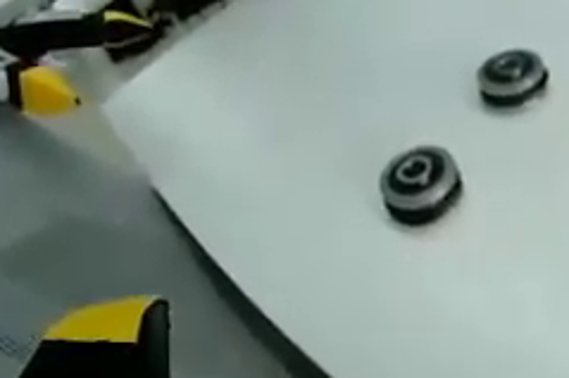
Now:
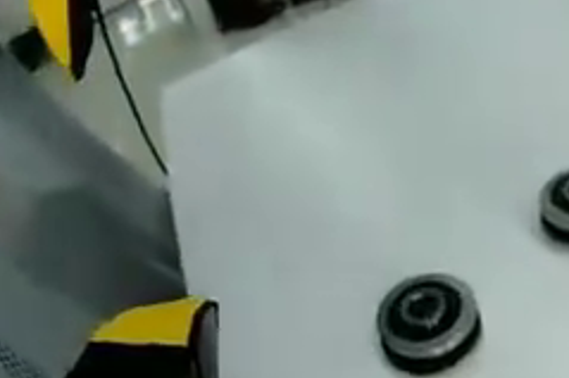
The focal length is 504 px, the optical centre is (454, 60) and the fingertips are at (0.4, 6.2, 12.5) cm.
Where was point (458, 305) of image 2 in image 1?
[441, 163]
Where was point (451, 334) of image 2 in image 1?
[440, 185]
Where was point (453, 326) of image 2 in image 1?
[440, 179]
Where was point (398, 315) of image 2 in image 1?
[396, 178]
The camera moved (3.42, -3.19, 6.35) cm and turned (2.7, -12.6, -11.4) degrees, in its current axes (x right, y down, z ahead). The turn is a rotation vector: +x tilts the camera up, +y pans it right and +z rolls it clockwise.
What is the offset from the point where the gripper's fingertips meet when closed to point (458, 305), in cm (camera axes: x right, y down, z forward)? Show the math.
Same point in image 1: (441, 163)
Lens distortion: too large to triangulate
Estimated depth ≈ 18.3 cm
Right of the camera ≈ 0.2 cm
Down from the camera ≈ 9.7 cm
From the fingertips = (right, down, depth) − fingertips = (0.2, 9.7, 18.3) − (0.4, 6.2, 12.5) = (-0.2, 3.5, 5.8) cm
Between the fingers? no
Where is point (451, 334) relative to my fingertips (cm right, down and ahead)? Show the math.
Same point in image 1: (440, 185)
Lens distortion: too large to triangulate
Estimated depth ≈ 17.2 cm
Right of the camera ≈ -0.1 cm
Down from the camera ≈ 10.4 cm
From the fingertips = (right, down, depth) − fingertips = (-0.1, 10.4, 17.2) − (0.4, 6.2, 12.5) = (-0.5, 4.2, 4.7) cm
Between the fingers? no
